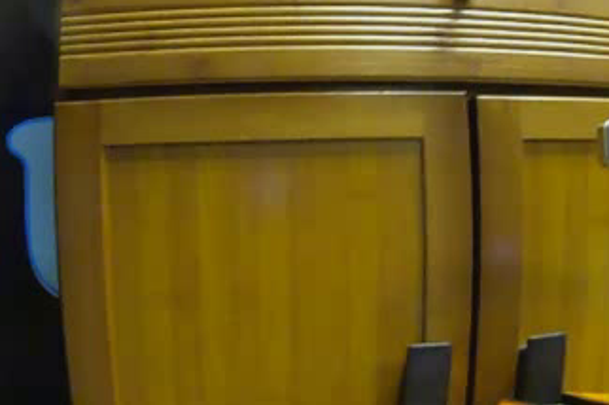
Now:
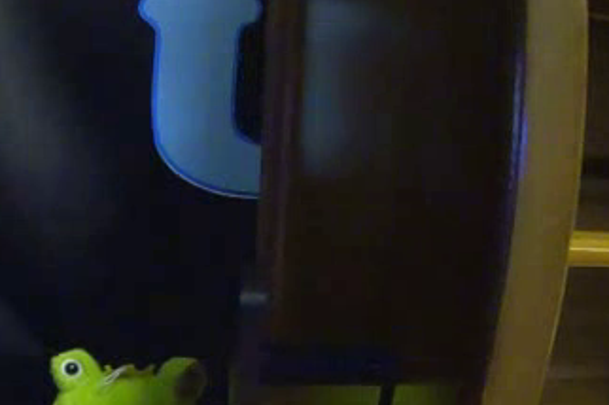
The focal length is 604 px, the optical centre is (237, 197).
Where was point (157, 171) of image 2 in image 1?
[37, 294]
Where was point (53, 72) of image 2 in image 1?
out of view
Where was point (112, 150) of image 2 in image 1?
out of view
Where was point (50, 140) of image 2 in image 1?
out of view
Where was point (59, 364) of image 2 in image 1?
out of view
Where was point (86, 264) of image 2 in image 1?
out of view
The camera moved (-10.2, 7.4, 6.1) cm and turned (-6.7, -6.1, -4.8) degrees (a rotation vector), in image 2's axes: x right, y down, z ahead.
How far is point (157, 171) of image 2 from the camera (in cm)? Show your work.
Same point in image 1: (37, 294)
Lens distortion: too large to triangulate
Depth by eye ~ 84.9 cm
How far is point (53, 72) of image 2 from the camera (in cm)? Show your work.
Same point in image 1: out of view, so can't triangulate
Depth by eye ~ 82.2 cm
